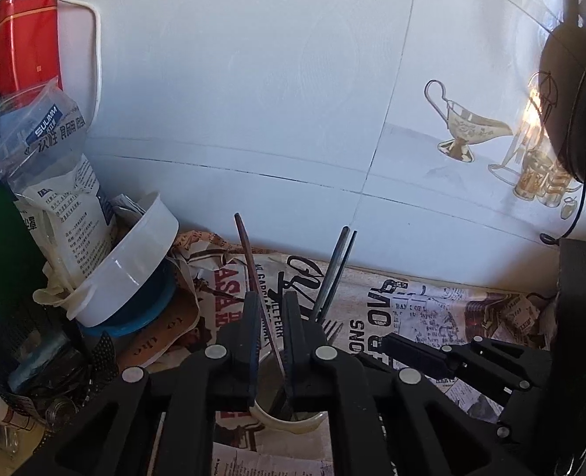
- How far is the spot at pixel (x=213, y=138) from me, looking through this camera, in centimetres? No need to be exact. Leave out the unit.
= 29
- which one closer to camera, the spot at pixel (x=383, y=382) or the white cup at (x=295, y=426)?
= spot at pixel (x=383, y=382)
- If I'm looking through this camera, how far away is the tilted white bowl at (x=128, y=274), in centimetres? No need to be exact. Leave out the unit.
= 22
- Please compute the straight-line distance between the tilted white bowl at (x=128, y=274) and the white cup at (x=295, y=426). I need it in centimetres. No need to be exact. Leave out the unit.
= 20
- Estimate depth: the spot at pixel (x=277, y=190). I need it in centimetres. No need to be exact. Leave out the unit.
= 33
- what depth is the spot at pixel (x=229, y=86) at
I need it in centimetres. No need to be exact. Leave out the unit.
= 25
